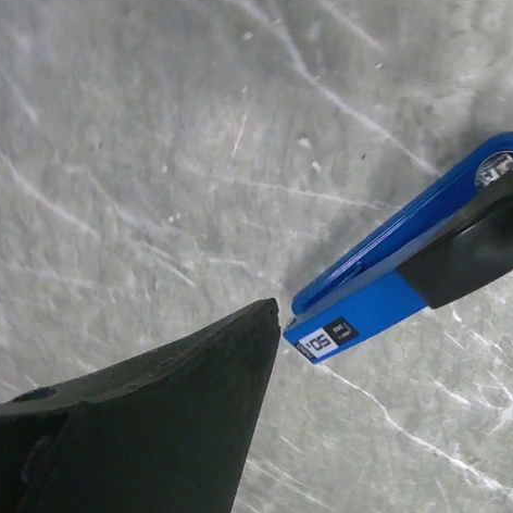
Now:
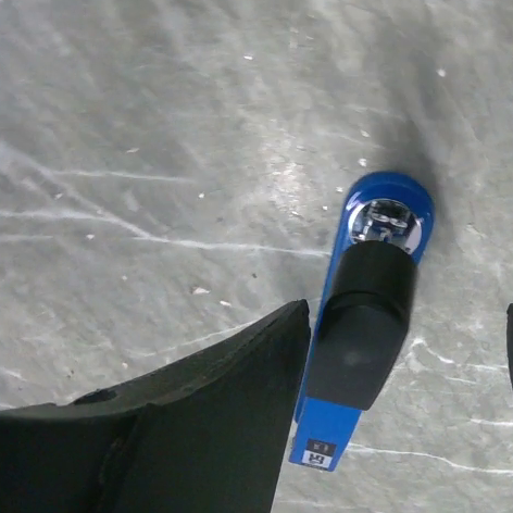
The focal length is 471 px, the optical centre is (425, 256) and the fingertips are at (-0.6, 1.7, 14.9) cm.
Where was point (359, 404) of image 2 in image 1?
[435, 300]
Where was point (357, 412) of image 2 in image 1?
[419, 308]
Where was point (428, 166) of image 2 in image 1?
out of view
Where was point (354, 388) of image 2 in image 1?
[456, 280]
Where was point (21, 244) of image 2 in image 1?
[173, 0]
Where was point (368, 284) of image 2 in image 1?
out of view
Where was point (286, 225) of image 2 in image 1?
[425, 132]
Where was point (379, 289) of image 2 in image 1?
out of view
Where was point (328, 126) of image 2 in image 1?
out of view
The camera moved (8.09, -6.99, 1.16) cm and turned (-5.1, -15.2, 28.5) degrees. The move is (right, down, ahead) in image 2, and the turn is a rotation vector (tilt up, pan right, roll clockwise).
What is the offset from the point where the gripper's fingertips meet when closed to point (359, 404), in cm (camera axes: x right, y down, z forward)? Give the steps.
Match in image 1: (435, 300)
Lens distortion: small
With the camera's turn undone = (435, 300) rotated by (5.1, 15.2, -28.5) degrees = (569, 218)
Parallax in x = 569 - 359 = 210 px
Pixels from centre = 569 - 425 = 144 px
Depth = (focal length * move right - pixels from centre * move ahead) / parallax = (471 * 8.09 - 144 * 1.16) / 210 = (3810.39 - 167.04) / 210 = 3643.35 / 210 = 17.3 cm
Right of the camera = (x - centre x) * depth / focal length = (359 - 425) * 17.3 / 471 = -2.4 cm
Down from the camera = (y - centre y) * depth / focal length = (404 - 256) * 17.3 / 471 = 5.4 cm
Offset = (right, down, depth) - fingertips = (-2.4, 5.4, 17.3) - (-0.6, 1.7, 14.9) = (-1.8, 3.7, 2.4) cm
Would the fingertips close on that exact spot? no
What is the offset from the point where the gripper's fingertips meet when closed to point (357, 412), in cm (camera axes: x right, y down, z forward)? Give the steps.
Match in image 1: (419, 308)
Lens distortion: small
With the camera's turn undone = (419, 308) rotated by (5.1, 15.2, -28.5) degrees = (557, 234)
Parallax in x = 557 - 357 = 200 px
Pixels from centre = 557 - 425 = 132 px
Depth = (focal length * move right - pixels from centre * move ahead) / parallax = (471 * 8.09 - 132 * 1.16) / 200 = (3810.39 - 153.12) / 200 = 3657.27 / 200 = 18.3 cm
Right of the camera = (x - centre x) * depth / focal length = (357 - 425) * 18.3 / 471 = -2.6 cm
Down from the camera = (y - centre y) * depth / focal length = (412 - 256) * 18.3 / 471 = 6.1 cm
Offset = (right, down, depth) - fingertips = (-2.6, 6.1, 18.3) - (-0.6, 1.7, 14.9) = (-2.0, 4.4, 3.4) cm
Would the fingertips close on that exact spot? no
